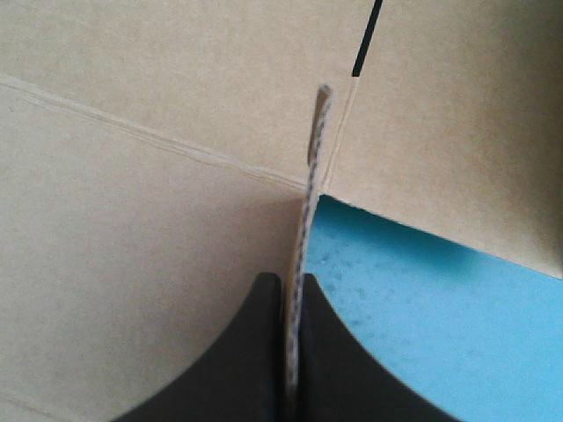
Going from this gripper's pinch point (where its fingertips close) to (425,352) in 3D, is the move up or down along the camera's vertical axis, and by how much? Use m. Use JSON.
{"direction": "down", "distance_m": 0.042}

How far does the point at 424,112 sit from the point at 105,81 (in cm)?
15.8

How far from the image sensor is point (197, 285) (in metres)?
0.19

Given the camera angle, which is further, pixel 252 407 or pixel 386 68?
pixel 386 68

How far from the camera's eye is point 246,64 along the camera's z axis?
218 mm

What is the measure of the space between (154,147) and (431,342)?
15.6 centimetres

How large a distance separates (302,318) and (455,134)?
0.17m

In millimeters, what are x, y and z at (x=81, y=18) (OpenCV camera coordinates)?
(-97, -84, 213)

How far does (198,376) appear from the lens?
71mm

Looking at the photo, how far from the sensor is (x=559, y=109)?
233mm

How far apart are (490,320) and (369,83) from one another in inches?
5.06

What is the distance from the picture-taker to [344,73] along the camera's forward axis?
0.732 feet

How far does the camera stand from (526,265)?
0.696 feet

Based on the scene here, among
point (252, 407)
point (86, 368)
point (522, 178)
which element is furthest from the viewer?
point (522, 178)

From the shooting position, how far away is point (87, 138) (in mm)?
201

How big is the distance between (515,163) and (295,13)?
0.14 m

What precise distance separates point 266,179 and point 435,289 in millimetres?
95

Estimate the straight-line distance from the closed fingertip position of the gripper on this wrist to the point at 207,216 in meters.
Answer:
0.09

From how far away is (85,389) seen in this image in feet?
0.59

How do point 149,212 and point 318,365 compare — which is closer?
point 318,365

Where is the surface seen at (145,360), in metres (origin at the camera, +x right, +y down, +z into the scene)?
(-0.056, 0.071, 0.184)

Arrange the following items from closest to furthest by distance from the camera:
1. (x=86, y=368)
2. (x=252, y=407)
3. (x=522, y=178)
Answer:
(x=252, y=407)
(x=86, y=368)
(x=522, y=178)

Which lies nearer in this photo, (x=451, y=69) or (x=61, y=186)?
(x=61, y=186)

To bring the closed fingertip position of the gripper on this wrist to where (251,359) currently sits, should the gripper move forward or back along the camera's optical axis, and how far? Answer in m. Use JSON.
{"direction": "back", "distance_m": 0.045}

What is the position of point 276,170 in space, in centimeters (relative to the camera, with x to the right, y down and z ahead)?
(-0.2, -1.0, 20.8)

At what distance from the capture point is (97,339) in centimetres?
18.3

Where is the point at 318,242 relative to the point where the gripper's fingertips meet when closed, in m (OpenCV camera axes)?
(0.017, -0.008, 0.081)
